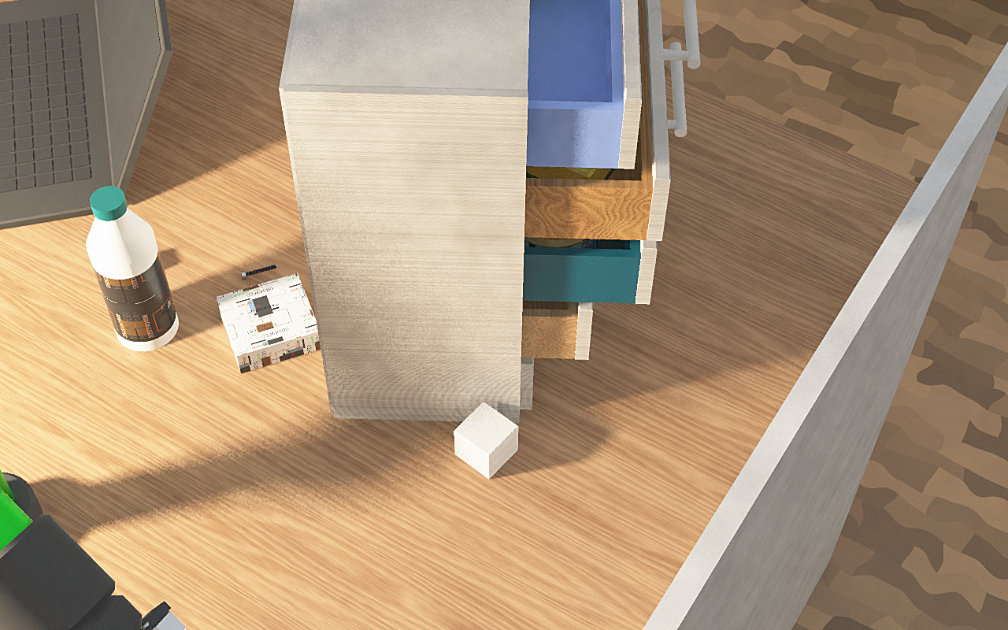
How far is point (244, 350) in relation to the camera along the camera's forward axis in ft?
4.49

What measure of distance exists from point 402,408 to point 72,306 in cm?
35.8

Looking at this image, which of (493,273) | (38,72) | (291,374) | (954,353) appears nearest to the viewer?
(493,273)

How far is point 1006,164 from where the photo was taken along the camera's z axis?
8.770 feet

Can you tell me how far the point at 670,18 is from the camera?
2.91 m

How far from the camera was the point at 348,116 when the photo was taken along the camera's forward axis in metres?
1.04

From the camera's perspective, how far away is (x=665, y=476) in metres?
1.32

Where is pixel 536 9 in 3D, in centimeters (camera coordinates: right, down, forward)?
(2.7, -25.1, 119.7)

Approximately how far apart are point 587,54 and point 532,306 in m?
0.26

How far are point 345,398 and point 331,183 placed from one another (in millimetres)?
290

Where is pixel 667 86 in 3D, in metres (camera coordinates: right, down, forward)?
(0.183, -0.256, 1.629)

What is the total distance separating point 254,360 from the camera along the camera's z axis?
1379 mm

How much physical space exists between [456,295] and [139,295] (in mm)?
324

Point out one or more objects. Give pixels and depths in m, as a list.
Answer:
- box (269,323): 1.386 m
- bolt (257,271): 1.456 m

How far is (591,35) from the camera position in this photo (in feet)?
3.87

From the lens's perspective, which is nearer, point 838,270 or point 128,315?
point 128,315

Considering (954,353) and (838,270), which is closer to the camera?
(838,270)

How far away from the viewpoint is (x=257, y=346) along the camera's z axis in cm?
137.0
